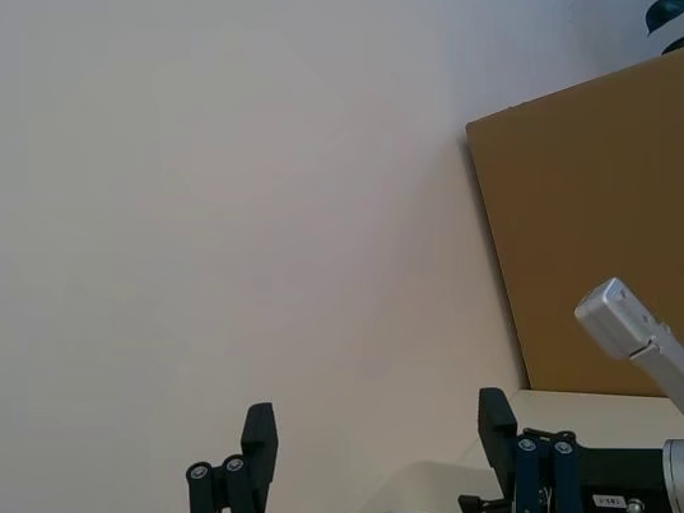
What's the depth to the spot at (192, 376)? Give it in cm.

Its depth is about 50.1 centimetres.

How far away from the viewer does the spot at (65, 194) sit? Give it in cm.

Estimated at 43.2 centimetres.

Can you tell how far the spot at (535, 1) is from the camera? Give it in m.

The camera is 1.143 metres from the spot at (535, 1).

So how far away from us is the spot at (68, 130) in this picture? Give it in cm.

About 43.3 centimetres.

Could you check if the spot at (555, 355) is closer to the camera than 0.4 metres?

No

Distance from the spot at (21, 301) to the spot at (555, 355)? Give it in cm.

That's roughly 79.0 centimetres.

